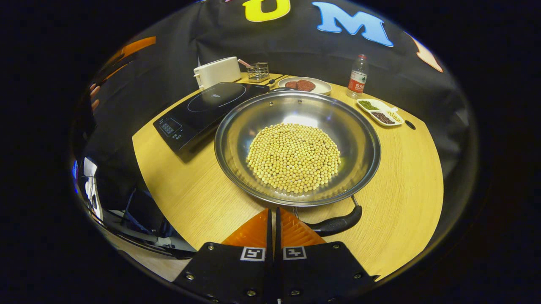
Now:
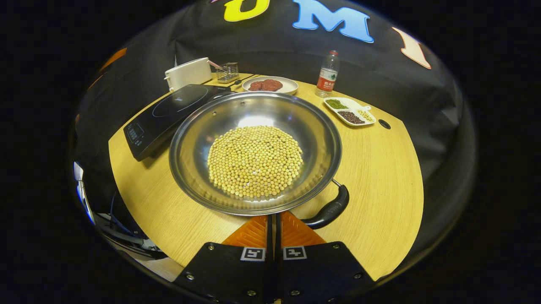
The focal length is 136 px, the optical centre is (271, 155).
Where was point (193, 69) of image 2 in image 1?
[223, 68]
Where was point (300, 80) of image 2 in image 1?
[330, 81]
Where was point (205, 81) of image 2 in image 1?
[235, 80]
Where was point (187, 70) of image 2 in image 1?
[217, 68]
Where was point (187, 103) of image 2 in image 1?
[226, 99]
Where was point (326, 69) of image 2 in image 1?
[356, 72]
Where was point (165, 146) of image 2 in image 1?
[207, 141]
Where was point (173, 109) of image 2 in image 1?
[212, 104]
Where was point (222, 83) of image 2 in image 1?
[255, 82]
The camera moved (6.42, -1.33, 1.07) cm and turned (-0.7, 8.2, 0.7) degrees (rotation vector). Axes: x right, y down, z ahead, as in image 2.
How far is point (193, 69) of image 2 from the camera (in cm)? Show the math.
Match in image 1: (223, 68)
Lens distortion: too large to triangulate
Depth ≈ 41.5 cm
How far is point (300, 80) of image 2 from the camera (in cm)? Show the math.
Match in image 1: (330, 81)
Lens distortion: too large to triangulate
Depth ≈ 55.2 cm
